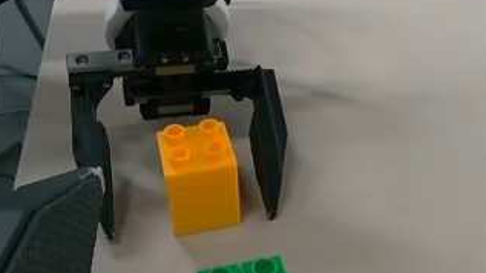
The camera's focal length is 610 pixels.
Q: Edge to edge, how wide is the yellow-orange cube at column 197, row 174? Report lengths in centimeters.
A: 3.0 cm.
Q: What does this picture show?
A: A black robotic gripper is open around an orange toy building block on a pale surface, with part of a green block at the bottom edge.
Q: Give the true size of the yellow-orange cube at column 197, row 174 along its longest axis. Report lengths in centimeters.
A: 4.8 cm.
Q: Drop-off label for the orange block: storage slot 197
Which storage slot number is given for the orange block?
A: The orange block should go in storage slot 197.
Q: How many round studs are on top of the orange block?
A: Four studs
